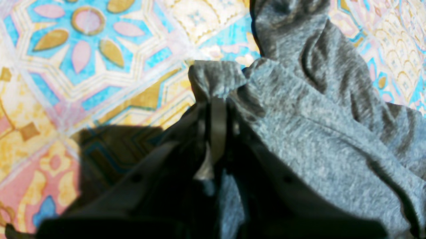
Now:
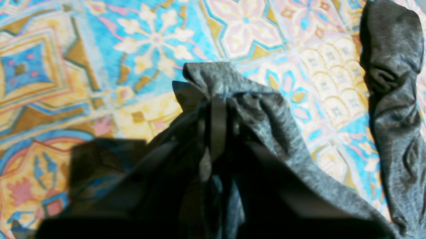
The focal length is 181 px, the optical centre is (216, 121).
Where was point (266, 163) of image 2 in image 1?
on the gripper
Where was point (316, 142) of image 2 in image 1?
[161, 67]
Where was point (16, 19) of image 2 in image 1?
out of view
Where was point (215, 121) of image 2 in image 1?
moved
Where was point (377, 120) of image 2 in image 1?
[259, 20]
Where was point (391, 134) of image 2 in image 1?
[277, 34]
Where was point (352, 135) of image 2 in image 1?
[225, 48]
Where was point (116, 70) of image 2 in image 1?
out of view
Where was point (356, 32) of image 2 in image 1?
out of view
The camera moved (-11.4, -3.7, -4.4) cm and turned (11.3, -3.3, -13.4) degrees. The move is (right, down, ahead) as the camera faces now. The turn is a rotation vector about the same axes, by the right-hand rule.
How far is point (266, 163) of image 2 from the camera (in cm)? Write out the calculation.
Match in image 1: it moves with the camera, so can't triangulate
Depth: about 6.9 cm
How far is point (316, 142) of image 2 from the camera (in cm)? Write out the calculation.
Match in image 1: (161, 67)
Lens distortion: small
Corrected for the turn = (161, 67) rotated by (-11.3, 3.3, 13.4) degrees = (183, 95)
Shift in x = 183 - 316 = -133 px
Pixels from centre = 183 - 216 = -33 px
Depth = (focal length * move right - pixels from centre * move ahead) / shift = (181 * (-11.4) - (-33) * (-4.4)) / (-133) = (-2063.4 - 145.2) / (-133) = -2208.6 / (-133) = 16.6 cm
